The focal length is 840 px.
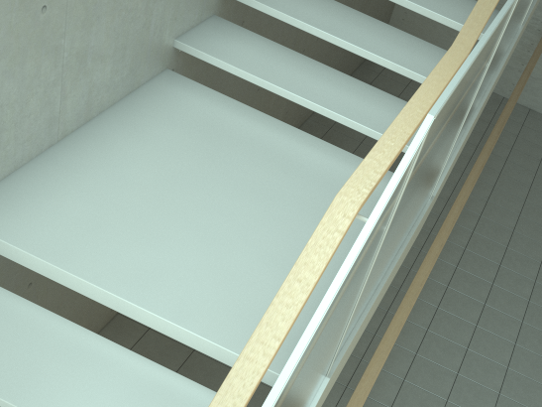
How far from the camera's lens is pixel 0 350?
9.80ft

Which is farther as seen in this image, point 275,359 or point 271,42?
point 271,42

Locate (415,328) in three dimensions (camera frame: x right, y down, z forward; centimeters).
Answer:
(106, 89, 613)

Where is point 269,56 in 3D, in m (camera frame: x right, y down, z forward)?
(-0.01, -0.75, 4.88)

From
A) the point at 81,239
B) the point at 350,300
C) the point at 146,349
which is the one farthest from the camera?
the point at 146,349

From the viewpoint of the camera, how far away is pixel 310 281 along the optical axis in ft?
7.71

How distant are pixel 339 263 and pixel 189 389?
3.20 feet

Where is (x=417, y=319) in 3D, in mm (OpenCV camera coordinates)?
(1086, 833, 6230)

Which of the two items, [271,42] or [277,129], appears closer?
[277,129]

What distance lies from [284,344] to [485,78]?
1721 millimetres

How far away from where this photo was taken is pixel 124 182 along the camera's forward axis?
380 cm

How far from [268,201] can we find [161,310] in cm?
99

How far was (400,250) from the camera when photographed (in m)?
3.79

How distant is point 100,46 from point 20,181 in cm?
74

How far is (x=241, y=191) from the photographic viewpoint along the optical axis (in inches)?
157

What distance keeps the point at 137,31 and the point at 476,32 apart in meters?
1.54

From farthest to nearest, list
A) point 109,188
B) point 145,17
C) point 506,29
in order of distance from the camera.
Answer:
point 145,17
point 506,29
point 109,188

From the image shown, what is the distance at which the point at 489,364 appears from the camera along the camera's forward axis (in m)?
5.99

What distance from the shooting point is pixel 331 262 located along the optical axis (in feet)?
12.1

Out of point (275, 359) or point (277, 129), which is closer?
point (275, 359)

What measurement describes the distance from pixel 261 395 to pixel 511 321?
7.85 ft

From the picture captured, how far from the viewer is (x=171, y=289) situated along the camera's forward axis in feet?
10.7

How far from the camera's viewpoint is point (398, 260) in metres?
3.76
